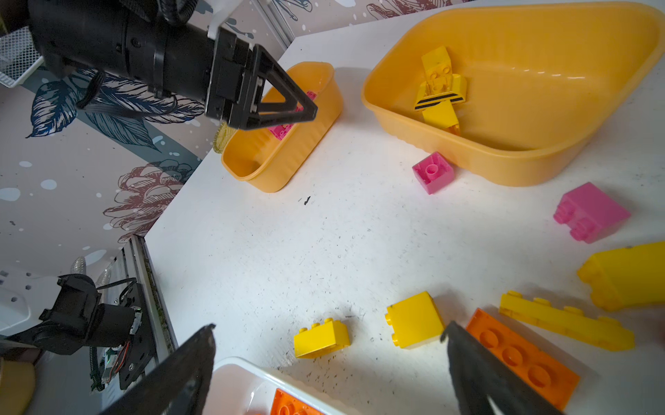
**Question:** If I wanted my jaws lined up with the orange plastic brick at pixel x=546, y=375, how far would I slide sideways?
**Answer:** Roughly 0.147 metres right.

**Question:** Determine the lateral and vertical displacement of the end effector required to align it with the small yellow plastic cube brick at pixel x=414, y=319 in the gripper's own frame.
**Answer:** You'd move 0.071 metres right and 0.081 metres down.

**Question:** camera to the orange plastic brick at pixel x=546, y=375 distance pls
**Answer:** I'd estimate 0.158 metres.

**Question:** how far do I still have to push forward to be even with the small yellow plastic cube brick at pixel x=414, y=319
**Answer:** Roughly 0.072 metres.

